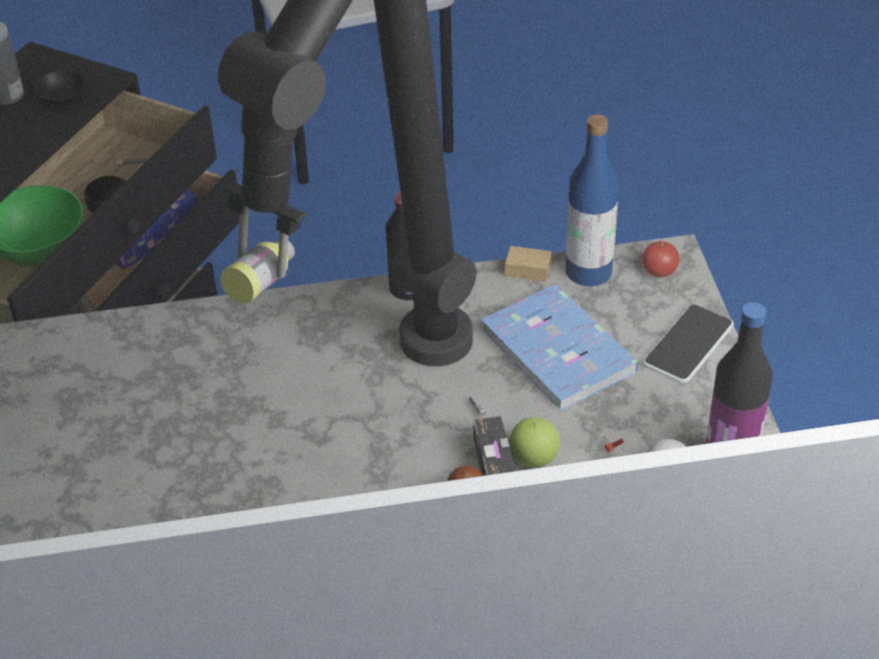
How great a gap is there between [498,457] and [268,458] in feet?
1.107

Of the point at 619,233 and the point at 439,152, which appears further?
the point at 619,233

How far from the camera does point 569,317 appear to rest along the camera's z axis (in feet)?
8.042

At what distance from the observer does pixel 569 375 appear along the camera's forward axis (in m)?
2.361

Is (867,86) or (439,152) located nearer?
(439,152)

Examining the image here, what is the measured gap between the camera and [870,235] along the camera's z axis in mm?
3745

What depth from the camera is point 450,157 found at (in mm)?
3995

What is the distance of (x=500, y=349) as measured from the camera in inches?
95.89

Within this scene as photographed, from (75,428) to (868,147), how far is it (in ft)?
7.842

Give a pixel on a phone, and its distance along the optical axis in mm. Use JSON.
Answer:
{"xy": [688, 343], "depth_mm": 2423}

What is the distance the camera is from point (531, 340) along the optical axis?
2417 mm

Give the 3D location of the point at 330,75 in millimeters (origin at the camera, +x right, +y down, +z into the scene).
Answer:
(-296, -686, 4264)

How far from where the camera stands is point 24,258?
2800 mm

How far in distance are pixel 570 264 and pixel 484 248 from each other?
122.9 cm

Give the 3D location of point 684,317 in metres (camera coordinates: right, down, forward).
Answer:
(0.382, -0.019, 2.465)

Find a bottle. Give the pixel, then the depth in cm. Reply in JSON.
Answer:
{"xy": [591, 210], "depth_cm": 242.2}

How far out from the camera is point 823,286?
11.887 feet

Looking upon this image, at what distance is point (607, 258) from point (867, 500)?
825mm

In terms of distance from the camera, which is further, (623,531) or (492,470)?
(492,470)
